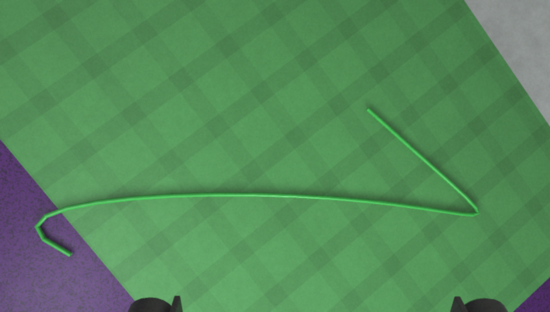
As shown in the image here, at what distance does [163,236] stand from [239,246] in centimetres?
7.0

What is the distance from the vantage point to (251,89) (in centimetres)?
36.4

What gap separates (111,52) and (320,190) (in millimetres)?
230

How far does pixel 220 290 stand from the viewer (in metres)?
0.36

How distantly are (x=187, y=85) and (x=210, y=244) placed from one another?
0.15m

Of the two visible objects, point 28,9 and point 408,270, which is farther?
point 408,270

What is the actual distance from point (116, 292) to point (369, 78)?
31.2 centimetres

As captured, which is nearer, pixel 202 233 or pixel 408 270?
pixel 202 233

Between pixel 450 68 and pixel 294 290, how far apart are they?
27.4 centimetres

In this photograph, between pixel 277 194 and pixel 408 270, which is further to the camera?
pixel 408 270

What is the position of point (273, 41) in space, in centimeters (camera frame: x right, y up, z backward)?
(-0.2, 11.0, -36.7)

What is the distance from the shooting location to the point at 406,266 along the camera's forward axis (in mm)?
385

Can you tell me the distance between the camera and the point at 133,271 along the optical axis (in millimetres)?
345

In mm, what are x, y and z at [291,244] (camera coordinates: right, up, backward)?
(16, -85, -368)

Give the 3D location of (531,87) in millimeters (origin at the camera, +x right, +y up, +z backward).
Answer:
(827, 221, -1236)

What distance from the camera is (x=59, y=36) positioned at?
338 millimetres

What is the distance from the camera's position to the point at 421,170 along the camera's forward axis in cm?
38.9

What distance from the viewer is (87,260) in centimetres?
34.0

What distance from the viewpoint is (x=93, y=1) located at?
13.49 inches

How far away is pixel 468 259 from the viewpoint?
1.299ft

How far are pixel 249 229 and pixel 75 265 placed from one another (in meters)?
0.16
